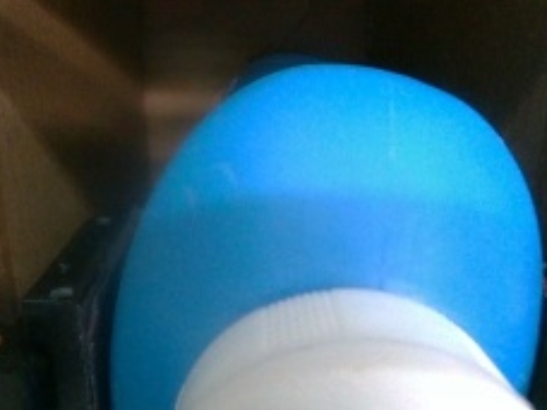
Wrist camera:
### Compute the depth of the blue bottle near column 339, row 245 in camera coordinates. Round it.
6 centimeters

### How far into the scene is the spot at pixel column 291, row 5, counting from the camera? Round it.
22 centimeters

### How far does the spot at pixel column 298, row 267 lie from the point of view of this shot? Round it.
6 centimeters

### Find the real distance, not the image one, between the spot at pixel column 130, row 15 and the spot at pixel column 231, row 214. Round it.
16 centimeters

